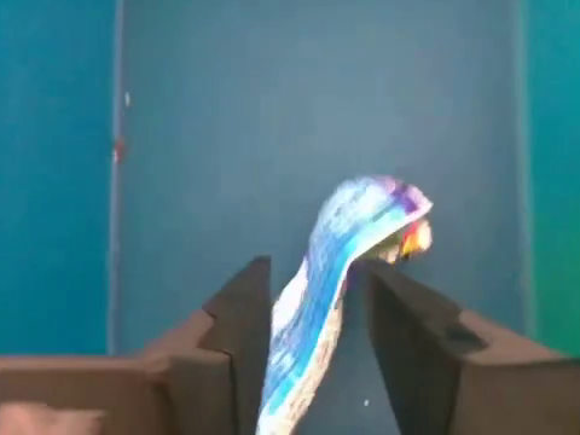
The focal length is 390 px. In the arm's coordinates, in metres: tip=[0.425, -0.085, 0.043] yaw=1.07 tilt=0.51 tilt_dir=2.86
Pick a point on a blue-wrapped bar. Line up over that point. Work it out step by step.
Blue-wrapped bar: pixel (342, 260)
Spot straight below the gripper: (317, 280)
Offset right in the image ≈ 0.008 m
Offset up in the image ≈ 0.006 m
Image right, in the arm's axes = (cos(yaw), sin(yaw)) = (cos(1.07), sin(1.07)) = (0.480, 0.877)
Image up, in the arm's axes = (-sin(yaw), cos(yaw)) = (-0.877, 0.480)
Move = offset right × image right + offset up × image up = 0.008 × (0.480, 0.877) + 0.006 × (-0.877, 0.480) = (-0.001, 0.010) m
Target = tip + move = (0.425, -0.085) + (-0.001, 0.010) = (0.424, -0.075) m
Length of the move = √((-0.001)² + 0.010²) = 0.010 m
Lined up before moving (within 0.02 m)? 0.010 < 0.02, so yes
